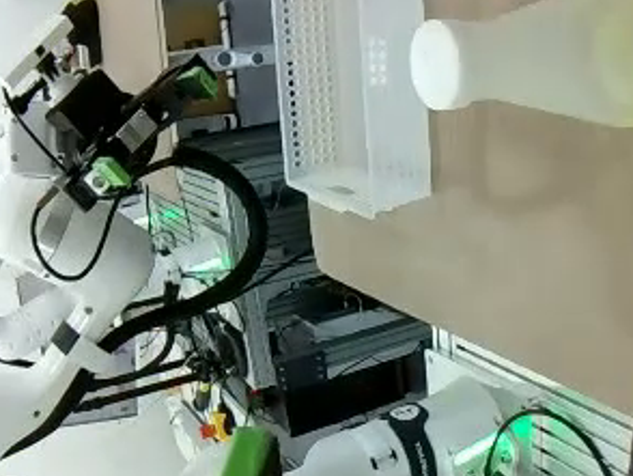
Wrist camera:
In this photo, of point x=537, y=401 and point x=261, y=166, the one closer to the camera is point x=537, y=401.
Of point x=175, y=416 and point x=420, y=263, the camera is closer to point x=420, y=263.
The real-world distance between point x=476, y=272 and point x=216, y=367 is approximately 1530 mm.
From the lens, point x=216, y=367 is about 2158 mm away.
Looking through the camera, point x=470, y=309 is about 749 mm away.
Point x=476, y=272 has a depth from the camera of 728 mm.
